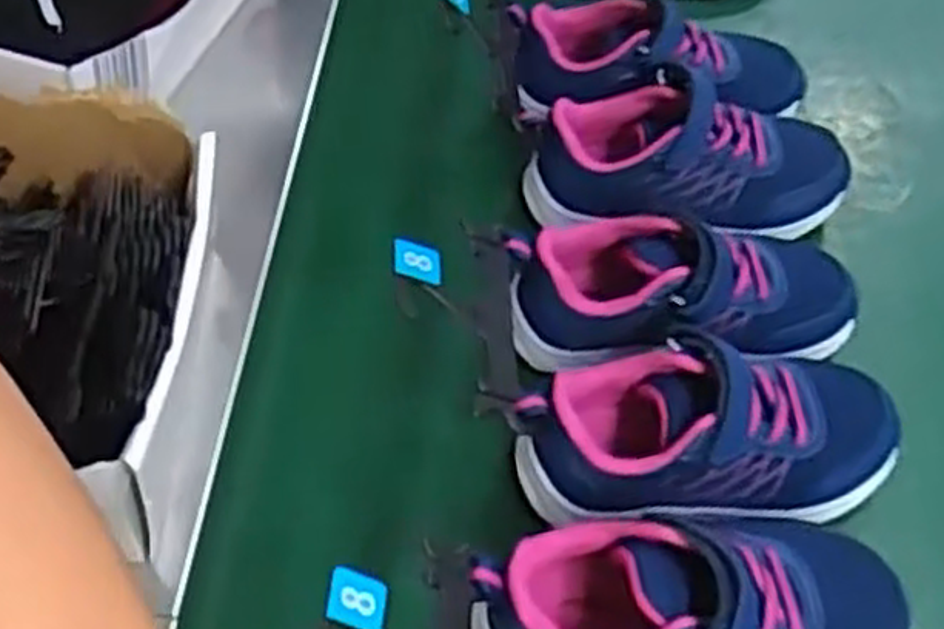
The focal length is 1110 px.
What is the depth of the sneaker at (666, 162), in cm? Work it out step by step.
Edge pixels: (528, 158), (851, 177)
Physical size across the line of sight ≈ 17.2 cm
Size in pixels = √((851 - 528)² + (177 - 158)²) = 324 px
Distance = focal length × physical size / size in pixels = 1110 × 17.2 / 324 = 58.9 cm
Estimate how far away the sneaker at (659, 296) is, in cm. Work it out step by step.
Edge pixels: (509, 300), (855, 284)
Physical size across the line of sight ≈ 16.5 cm
Size in pixels = √((855 - 509)² + (300 - 284)²) = 346 px
Distance = focal length × physical size / size in pixels = 1110 × 16.5 / 346 = 52.9 cm
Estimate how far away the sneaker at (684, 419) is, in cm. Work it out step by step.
Edge pixels: (515, 431), (901, 426)
Physical size across the line of sight ≈ 17.0 cm
Size in pixels = √((901 - 515)² + (431 - 426)²) = 386 px
Distance = focal length × physical size / size in pixels = 1110 × 17.0 / 386 = 48.9 cm
